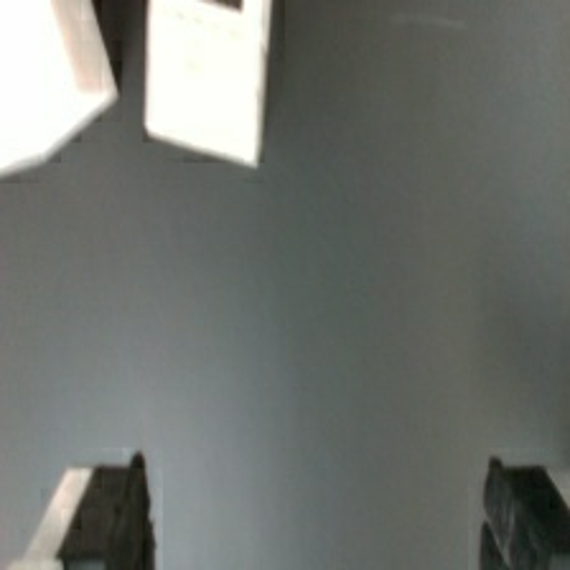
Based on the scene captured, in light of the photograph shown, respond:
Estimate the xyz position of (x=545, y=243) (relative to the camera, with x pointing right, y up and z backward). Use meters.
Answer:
(0.095, 0.008, -0.149)

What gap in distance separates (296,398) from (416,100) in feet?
0.248

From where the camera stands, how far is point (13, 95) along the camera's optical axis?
0.118m

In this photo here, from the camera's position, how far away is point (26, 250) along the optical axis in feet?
0.484

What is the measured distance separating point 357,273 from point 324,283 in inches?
0.49

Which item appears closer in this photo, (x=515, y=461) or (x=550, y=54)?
(x=550, y=54)

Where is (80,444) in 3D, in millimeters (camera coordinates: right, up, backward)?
(-82, -36, -158)

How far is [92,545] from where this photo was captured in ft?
0.218

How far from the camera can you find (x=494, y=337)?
0.153 m

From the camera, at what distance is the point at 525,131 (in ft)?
0.471

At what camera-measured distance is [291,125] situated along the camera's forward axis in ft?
0.468

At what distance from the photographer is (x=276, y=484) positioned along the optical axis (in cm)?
16.1

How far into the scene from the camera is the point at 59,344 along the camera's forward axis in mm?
152

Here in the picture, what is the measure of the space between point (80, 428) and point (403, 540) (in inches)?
5.15

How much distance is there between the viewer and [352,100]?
0.142 m

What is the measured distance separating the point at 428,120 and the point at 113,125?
11.1cm

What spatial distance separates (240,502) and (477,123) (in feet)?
0.394

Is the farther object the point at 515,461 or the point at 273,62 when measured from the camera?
the point at 515,461

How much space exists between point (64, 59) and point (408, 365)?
0.129m

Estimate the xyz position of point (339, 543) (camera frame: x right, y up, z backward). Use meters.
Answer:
(0.021, -0.060, -0.164)
